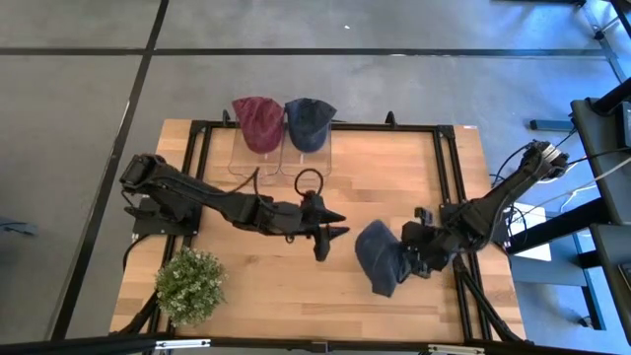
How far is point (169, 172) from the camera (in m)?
0.651
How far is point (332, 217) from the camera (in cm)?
77.6
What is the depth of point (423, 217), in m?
0.834
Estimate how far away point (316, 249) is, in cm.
67.9
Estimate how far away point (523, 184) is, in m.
0.678
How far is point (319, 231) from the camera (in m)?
0.707
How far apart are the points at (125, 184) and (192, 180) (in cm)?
14.7
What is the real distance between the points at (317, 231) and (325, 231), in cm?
2.4
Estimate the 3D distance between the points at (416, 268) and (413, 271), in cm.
1.0
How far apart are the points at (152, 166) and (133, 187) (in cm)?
6.4
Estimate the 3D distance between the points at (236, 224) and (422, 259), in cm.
47.0
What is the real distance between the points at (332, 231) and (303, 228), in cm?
6.9
